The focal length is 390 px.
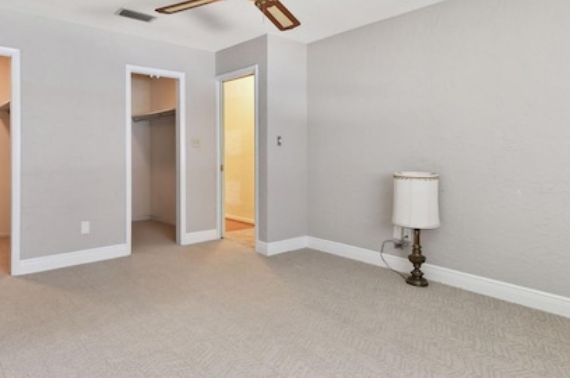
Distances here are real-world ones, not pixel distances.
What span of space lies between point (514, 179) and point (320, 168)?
2041 mm

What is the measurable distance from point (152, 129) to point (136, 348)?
5031mm

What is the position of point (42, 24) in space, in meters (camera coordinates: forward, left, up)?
(3.56, 2.40, 1.63)

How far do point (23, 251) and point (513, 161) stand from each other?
436cm

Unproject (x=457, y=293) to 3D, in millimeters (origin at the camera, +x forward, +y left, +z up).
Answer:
(3447, -1394, -840)

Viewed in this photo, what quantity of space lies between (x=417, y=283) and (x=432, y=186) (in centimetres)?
86

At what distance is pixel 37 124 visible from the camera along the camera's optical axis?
142 inches

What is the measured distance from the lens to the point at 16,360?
2155 mm

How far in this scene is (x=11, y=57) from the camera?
347 cm

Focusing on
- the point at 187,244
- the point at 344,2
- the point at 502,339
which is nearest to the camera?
the point at 502,339

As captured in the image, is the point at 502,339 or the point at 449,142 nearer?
the point at 502,339

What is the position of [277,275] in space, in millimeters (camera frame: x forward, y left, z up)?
(3819, 91, -805)

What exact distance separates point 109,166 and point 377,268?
3.02 m

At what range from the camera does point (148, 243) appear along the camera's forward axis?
195 inches

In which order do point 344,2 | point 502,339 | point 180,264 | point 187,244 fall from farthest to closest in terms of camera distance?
1. point 187,244
2. point 180,264
3. point 344,2
4. point 502,339

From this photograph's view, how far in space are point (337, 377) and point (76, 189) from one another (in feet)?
10.4

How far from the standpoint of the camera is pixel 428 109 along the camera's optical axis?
3.71 meters

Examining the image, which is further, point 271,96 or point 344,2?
point 271,96

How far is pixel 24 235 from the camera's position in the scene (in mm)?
3623

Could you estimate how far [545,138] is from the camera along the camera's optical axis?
9.94 ft

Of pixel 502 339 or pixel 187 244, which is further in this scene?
pixel 187 244

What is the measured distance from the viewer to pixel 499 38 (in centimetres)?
320

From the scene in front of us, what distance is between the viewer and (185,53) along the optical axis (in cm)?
469
